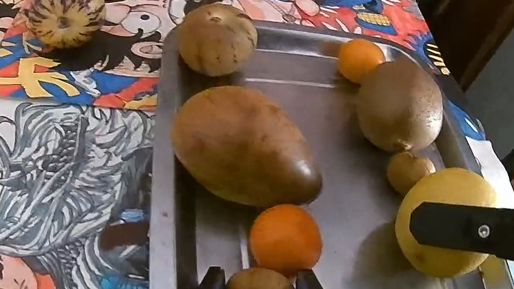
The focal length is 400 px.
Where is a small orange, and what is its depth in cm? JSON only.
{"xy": [284, 240], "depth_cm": 16.3}
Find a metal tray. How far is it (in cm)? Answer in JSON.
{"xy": [199, 230], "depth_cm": 18.1}
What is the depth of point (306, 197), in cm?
18.0
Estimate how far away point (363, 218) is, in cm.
20.7
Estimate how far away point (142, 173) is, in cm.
18.9
